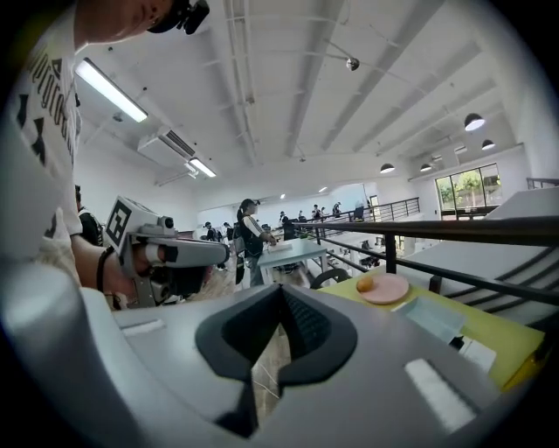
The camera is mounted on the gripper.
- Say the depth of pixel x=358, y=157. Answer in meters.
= 4.93
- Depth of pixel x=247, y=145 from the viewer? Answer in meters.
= 3.36
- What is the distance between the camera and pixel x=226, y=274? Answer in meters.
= 3.37
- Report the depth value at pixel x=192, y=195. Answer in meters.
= 4.56
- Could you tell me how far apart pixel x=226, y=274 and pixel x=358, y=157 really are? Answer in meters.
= 6.59
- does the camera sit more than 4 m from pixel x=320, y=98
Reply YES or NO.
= NO
